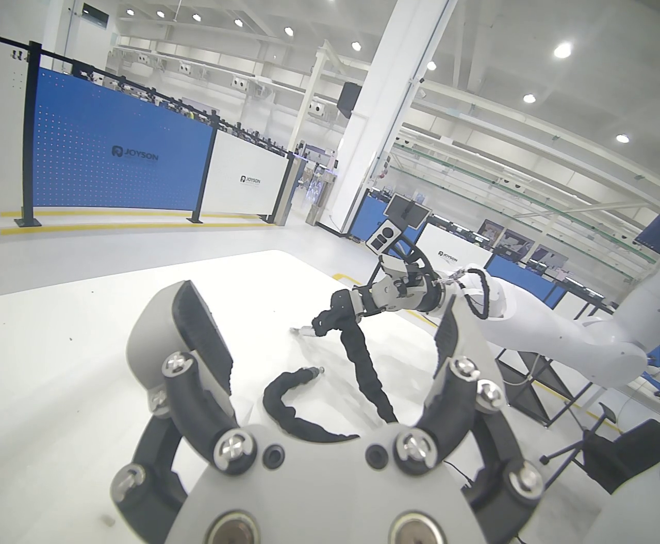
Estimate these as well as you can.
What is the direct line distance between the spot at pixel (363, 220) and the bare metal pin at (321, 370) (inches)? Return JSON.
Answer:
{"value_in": 167.2}
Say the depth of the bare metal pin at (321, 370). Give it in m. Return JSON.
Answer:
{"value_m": 0.395}
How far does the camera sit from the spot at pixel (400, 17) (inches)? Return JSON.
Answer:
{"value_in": 126.2}
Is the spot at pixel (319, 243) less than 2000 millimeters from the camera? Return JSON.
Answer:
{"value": false}
